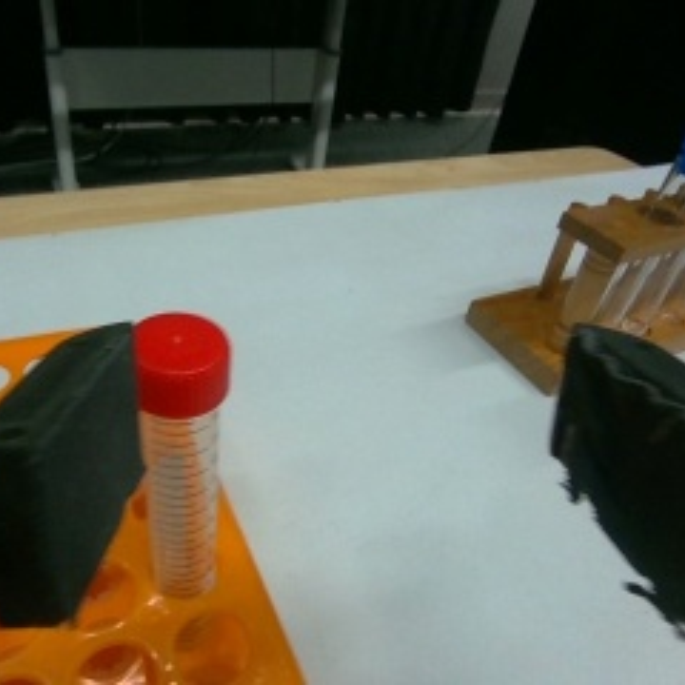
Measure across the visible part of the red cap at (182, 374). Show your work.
Physical span ≈ 2.1 cm
Edge pixels: (182, 315), (182, 418)
Span in pixels = 418 − 315 = 103 px
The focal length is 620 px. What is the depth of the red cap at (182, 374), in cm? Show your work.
Depth = focal length × physical span ÷ span in pixels = 620 × 2.1 ÷ 103 = 12.6 cm
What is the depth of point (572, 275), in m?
0.398
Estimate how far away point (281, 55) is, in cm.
174.9
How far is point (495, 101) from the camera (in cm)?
270.2
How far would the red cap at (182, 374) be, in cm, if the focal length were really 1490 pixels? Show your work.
Depth = focal length × physical span ÷ span in pixels = 1490 × 2.1 ÷ 103 = 30.4 cm
